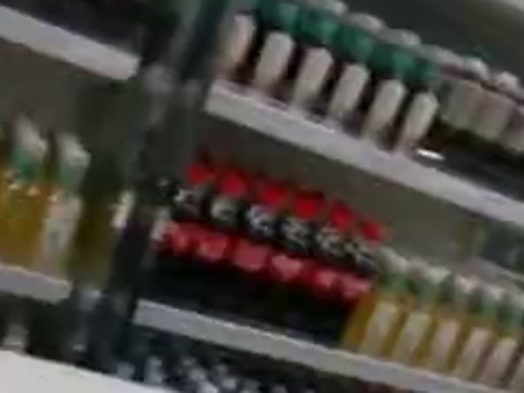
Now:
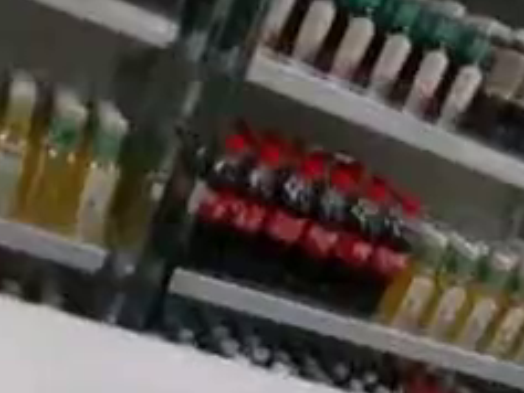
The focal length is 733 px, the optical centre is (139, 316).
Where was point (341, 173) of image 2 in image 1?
[303, 202]
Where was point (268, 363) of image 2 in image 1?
[236, 392]
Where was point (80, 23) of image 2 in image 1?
[40, 56]
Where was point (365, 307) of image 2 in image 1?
[331, 334]
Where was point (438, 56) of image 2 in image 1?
[394, 85]
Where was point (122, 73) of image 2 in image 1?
[82, 106]
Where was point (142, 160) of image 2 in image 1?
[104, 192]
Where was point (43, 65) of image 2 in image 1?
[3, 99]
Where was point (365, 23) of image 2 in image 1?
[322, 54]
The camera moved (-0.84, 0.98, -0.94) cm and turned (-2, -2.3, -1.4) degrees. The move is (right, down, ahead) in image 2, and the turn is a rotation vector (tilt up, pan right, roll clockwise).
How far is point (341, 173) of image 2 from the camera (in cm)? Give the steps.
Same point in image 1: (303, 202)
Lens distortion: small
Without the rotation = (303, 202) rotated by (2, 2.3, 1.4) degrees = (338, 179)
Shift in y = 179 - 173 = 6 px, too small to triangulate
Estimated depth ≈ 125.1 cm
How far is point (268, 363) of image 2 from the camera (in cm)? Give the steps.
Same point in image 1: (236, 392)
Lens distortion: small
Without the rotation = (236, 392) rotated by (2, 2.3, 1.4) degrees = (264, 369)
Shift in y = 369 - 363 = 6 px, too small to triangulate
Estimated depth ≈ 138.4 cm
